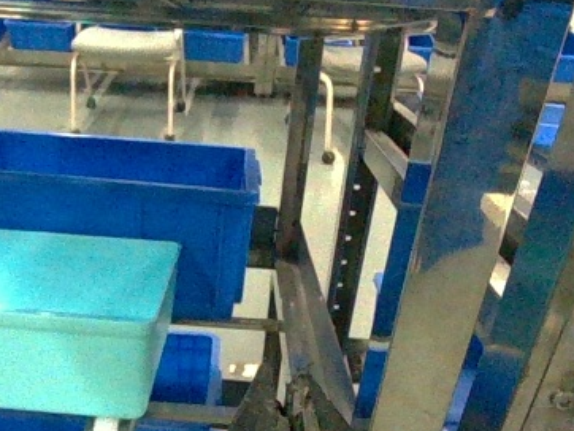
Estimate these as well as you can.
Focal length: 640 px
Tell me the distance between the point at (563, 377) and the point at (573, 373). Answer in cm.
0.5 cm.

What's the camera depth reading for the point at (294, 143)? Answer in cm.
100.0 cm.

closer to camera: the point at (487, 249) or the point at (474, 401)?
The point at (487, 249).

